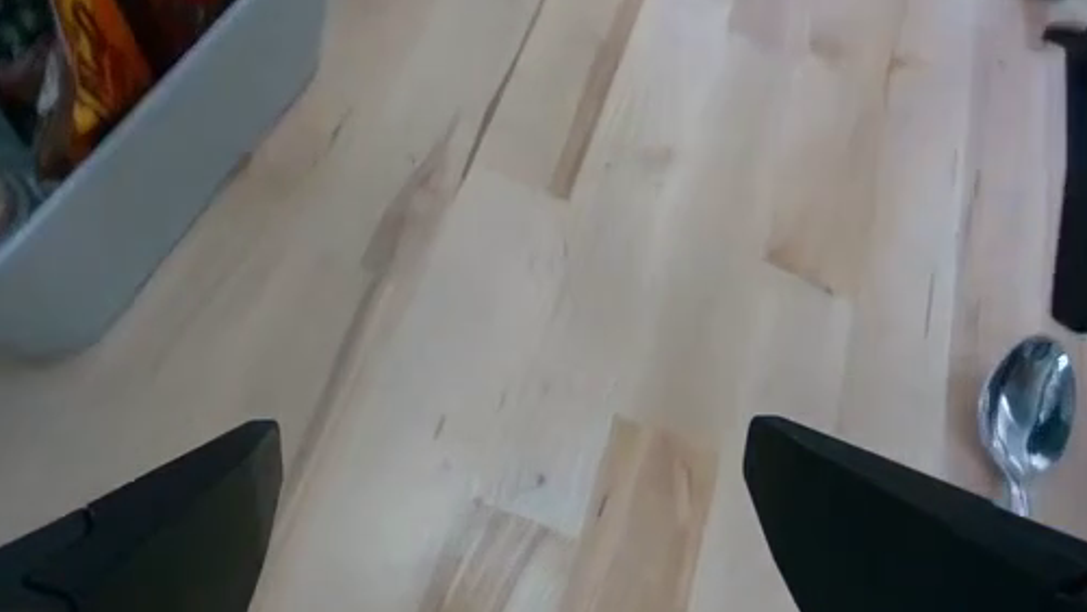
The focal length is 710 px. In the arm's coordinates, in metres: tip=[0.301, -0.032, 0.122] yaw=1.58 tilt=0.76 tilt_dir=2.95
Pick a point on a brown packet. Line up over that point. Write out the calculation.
Brown packet: at (107, 81)
Going straight down, the gripper lands at: (411, 534)
Gap right in the picture ~ -0.096 m
Gap up in the picture ~ 0.112 m
Picture right, in the arm's axes = (cos(yaw), sin(yaw)) = (cos(1.58), sin(1.58)) = (-0.009, 1.000)
Picture up, in the arm's axes = (-sin(yaw), cos(yaw)) = (-1.000, -0.009)
Move = gap right * picture right + gap up * picture up = -0.096 * (-0.009, 1.000) + 0.112 * (-1.000, -0.009) = (-0.111, -0.097) m
Goal = tip + move = (0.301, -0.032) + (-0.111, -0.097) = (0.190, -0.129) m
Length of the move = sqrt((-0.111)**2 + (-0.097)**2) = 0.147 m
Already lined up (within 0.02 m)? 0.147 >= 0.02, so no
